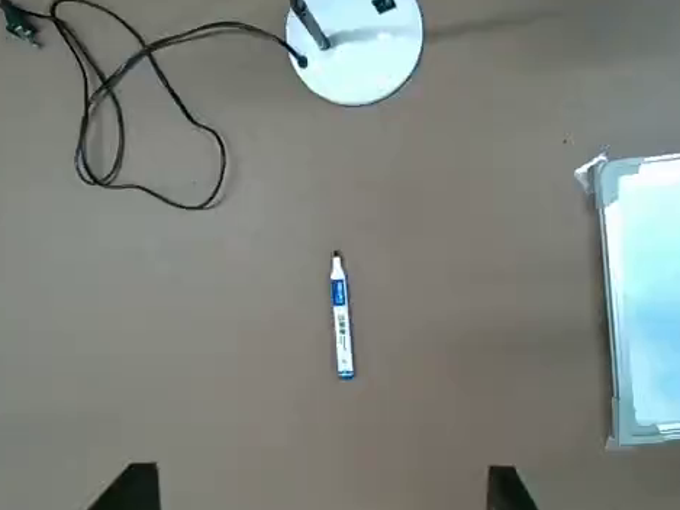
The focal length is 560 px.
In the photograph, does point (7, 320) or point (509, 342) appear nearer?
point (509, 342)

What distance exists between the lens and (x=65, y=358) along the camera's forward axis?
24.82 inches

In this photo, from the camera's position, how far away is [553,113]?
57.9cm

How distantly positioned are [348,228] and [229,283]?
14.2cm

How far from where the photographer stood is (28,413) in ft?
2.086

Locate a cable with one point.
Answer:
(135,110)

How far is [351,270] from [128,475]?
0.477 metres

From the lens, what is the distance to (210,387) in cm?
61.6

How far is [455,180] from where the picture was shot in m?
0.589

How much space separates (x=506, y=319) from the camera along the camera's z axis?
587mm

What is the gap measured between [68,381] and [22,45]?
37.0 centimetres

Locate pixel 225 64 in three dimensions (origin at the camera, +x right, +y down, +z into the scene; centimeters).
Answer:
(-12.0, -20.0, 60.7)

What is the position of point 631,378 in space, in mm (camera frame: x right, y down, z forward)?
(302, 128, 565)

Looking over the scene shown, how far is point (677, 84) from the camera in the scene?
0.567 metres

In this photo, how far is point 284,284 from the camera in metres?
0.607

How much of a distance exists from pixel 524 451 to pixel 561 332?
135 millimetres

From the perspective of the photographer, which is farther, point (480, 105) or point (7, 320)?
point (7, 320)
